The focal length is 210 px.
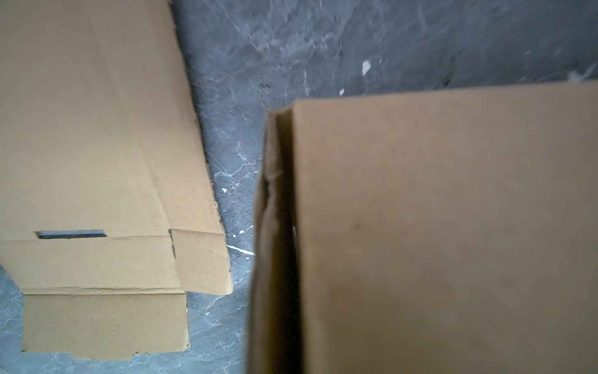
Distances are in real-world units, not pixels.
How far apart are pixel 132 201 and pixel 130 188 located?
10mm

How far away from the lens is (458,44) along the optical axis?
10.7 centimetres

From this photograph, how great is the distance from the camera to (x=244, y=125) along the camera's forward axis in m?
0.125

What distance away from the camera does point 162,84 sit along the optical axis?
4.56 inches

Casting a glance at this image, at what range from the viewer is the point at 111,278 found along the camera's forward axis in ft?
0.591

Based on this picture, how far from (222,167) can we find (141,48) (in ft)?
0.233

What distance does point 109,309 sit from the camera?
0.184 meters

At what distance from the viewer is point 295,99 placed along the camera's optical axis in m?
0.119

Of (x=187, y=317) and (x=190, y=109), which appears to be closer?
(x=190, y=109)

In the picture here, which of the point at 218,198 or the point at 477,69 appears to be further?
the point at 218,198

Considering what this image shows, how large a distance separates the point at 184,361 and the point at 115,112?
0.260 m

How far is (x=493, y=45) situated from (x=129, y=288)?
0.302m

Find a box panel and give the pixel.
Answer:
(436, 226)

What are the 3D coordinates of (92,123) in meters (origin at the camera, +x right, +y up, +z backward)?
(-0.125, 0.030, -0.126)

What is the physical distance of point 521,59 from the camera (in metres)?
0.109

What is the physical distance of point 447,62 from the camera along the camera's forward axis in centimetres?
11.0

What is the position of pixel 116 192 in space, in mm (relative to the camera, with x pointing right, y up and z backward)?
(-128, -10, -146)

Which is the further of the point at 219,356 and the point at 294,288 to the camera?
the point at 219,356
